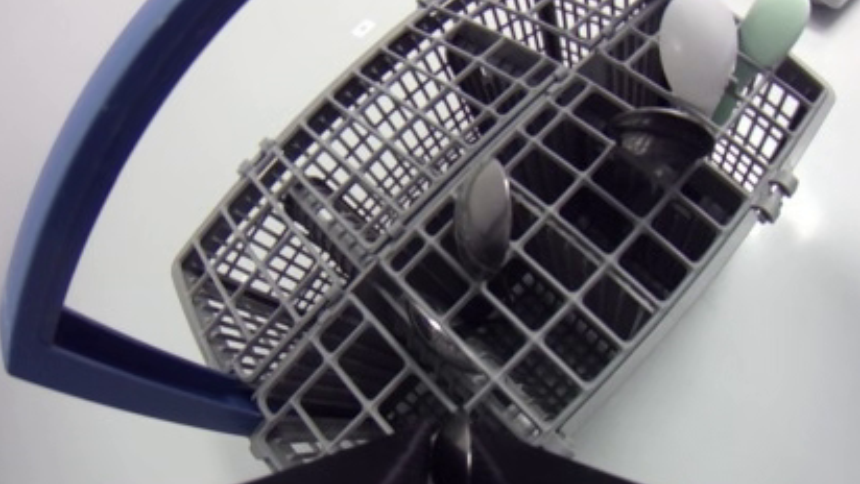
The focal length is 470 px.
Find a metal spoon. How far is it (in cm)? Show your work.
Location: (481, 209)
Edges: (454, 218), (510, 218)
Span in the image = 510 - 454 = 56 px
Actual span: about 1.4 cm
Distance from the camera = focal length * actual span / span in the image = 470 * 1.4 / 56 = 11.8 cm
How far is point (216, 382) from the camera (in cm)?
12.7
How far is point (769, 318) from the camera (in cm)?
20.5
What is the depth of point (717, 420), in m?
0.20
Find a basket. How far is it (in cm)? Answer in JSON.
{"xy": [635, 286], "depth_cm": 11.5}
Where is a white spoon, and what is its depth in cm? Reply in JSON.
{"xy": [698, 34], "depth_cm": 9.8}
